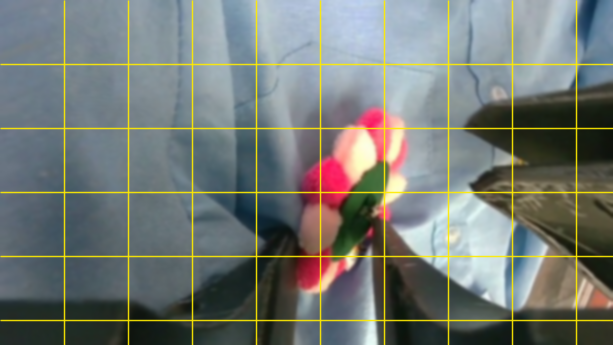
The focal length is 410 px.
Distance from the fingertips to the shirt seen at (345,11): 3.0 inches.
